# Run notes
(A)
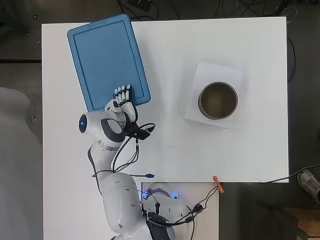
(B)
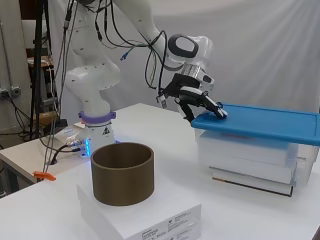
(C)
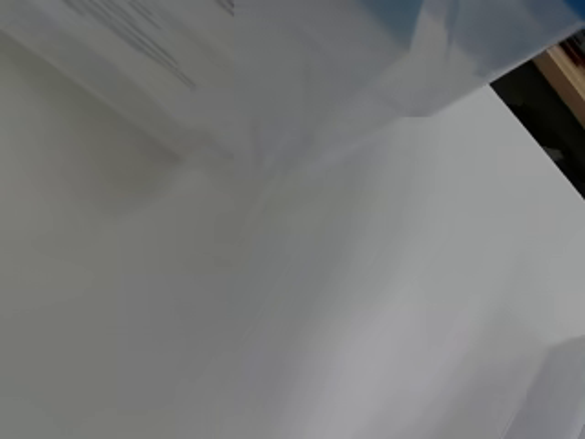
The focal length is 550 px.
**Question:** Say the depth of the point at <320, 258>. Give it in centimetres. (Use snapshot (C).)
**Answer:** approximately 31.6 cm

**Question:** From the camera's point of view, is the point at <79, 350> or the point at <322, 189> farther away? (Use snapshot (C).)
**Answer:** the point at <322, 189>

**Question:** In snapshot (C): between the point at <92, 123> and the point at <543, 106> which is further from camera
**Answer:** the point at <543, 106>

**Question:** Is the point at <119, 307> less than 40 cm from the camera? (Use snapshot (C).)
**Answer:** yes

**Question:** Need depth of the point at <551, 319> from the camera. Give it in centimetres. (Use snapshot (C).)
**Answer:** approximately 43.2 cm

